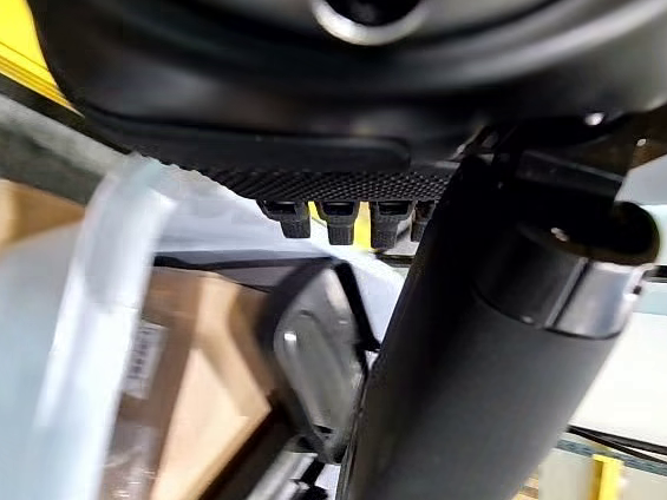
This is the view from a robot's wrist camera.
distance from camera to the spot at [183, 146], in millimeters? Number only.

65

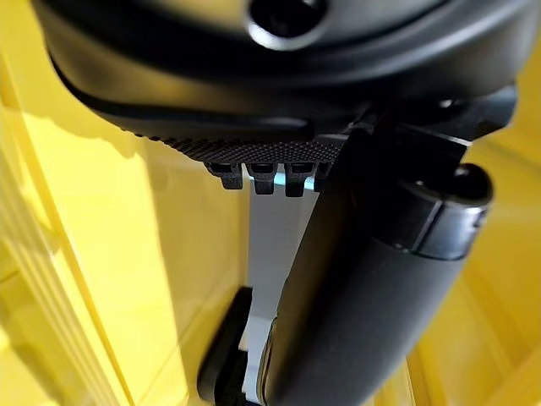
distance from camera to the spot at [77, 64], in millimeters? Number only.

54

